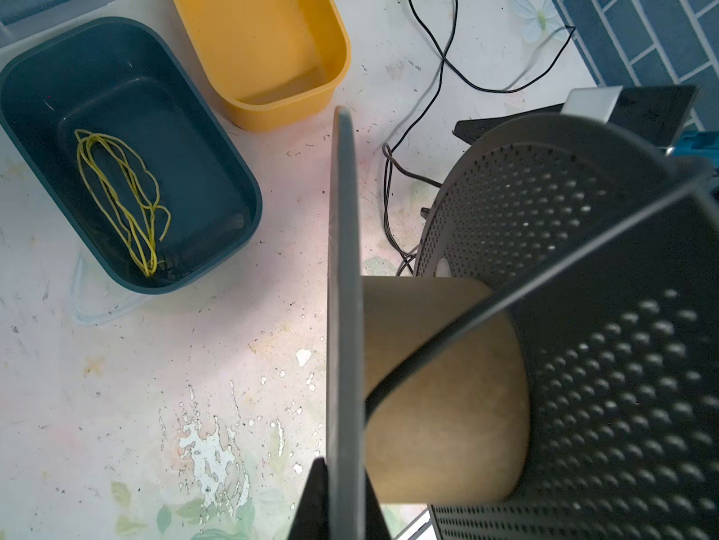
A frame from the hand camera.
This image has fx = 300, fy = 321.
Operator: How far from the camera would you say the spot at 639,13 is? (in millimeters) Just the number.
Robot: 538
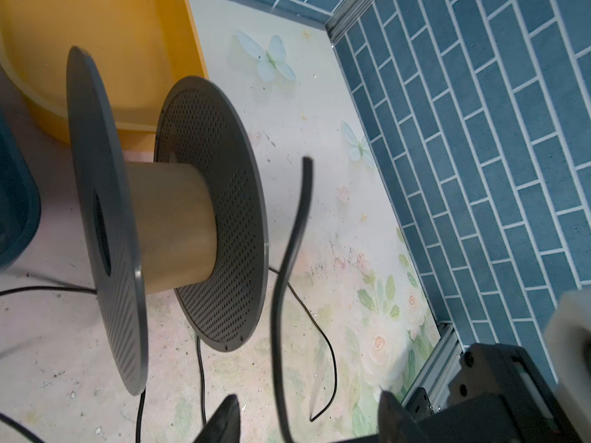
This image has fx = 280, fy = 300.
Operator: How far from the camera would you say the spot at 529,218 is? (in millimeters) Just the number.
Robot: 505
